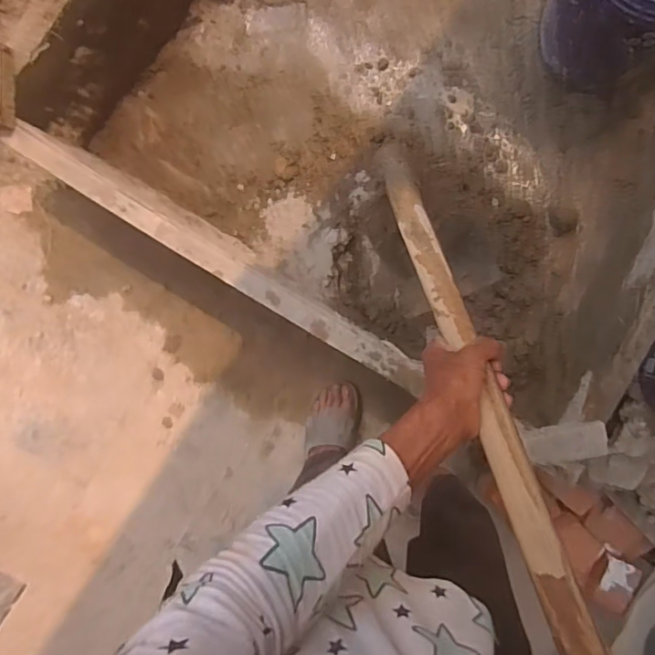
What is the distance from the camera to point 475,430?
1.535 ft

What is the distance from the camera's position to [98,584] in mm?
1261

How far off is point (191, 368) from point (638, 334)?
3.016 feet

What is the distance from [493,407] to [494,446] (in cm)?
3.8

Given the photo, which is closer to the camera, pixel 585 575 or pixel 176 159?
pixel 585 575

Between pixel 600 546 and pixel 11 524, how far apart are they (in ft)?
4.120

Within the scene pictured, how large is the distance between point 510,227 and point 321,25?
0.619 meters

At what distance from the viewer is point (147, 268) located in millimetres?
1216

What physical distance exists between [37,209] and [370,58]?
2.650 feet

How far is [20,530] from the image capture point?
49.57 inches

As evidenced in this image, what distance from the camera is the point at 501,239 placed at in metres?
1.089

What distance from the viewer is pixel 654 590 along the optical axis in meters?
1.007

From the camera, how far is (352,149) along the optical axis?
1.164 m

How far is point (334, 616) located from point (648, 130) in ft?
3.945

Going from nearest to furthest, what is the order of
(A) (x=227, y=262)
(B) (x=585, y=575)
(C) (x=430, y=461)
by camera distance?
(C) (x=430, y=461)
(A) (x=227, y=262)
(B) (x=585, y=575)

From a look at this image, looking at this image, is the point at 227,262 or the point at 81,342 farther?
the point at 81,342

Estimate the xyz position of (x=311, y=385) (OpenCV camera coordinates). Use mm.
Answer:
(-29, 126, 1207)

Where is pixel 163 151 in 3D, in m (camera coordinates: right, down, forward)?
(-0.351, -0.389, 1.186)

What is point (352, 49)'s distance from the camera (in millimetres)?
1157

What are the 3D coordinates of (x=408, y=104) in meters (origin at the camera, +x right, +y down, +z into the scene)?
(0.190, -0.511, 1.162)

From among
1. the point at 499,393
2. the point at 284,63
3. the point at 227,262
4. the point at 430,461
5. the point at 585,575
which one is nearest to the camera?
the point at 430,461

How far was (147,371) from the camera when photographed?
1238mm

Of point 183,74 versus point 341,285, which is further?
point 183,74
